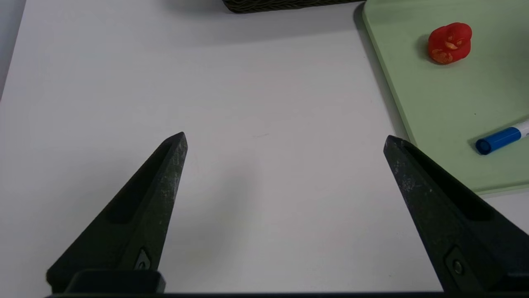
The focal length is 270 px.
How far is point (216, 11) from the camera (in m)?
0.34
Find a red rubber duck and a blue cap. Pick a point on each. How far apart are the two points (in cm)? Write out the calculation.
Red rubber duck: pixel (449, 40), depth: about 28.9 cm
Blue cap: pixel (498, 140), depth: about 26.1 cm
Difference across the image: about 11.4 cm
Depth difference = 28.9 - 26.1 = 2.8 cm
Total distance = sqrt(difference across the image^2 + depth difference^2) = sqrt(11.4^2 + 2.8^2) = 11.7 cm
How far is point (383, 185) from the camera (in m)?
0.26
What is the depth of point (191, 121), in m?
0.28
